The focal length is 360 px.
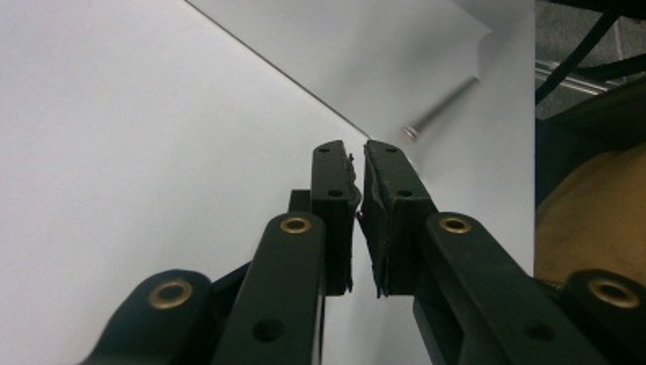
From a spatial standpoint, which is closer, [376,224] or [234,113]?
[376,224]

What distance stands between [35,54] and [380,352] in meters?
0.219

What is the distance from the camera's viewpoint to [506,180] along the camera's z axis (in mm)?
161

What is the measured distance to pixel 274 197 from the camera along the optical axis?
0.150 metres

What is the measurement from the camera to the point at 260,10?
0.213m

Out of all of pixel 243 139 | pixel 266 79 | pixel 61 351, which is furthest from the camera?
pixel 266 79

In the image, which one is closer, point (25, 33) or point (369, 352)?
point (369, 352)

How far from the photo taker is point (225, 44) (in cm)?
19.6

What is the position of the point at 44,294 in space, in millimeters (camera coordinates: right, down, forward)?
(-98, 40, 126)

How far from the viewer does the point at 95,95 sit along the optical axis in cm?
17.3

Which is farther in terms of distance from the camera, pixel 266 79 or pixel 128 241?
pixel 266 79

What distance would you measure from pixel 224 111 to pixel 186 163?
3.3 cm

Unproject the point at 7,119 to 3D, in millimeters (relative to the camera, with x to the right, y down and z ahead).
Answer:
(-143, -28, 163)

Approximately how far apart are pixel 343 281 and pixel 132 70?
0.161 meters

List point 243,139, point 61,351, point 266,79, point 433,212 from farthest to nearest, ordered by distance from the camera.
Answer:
1. point 266,79
2. point 243,139
3. point 61,351
4. point 433,212

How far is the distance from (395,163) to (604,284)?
54 millimetres

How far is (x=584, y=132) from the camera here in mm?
267

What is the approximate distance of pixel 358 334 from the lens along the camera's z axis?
12.4cm

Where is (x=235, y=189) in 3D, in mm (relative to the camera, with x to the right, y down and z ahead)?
(-37, 3, 151)

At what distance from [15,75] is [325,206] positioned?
0.187m

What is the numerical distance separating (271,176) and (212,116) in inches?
1.75

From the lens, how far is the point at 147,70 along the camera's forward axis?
18.3cm

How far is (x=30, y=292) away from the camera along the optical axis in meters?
0.126
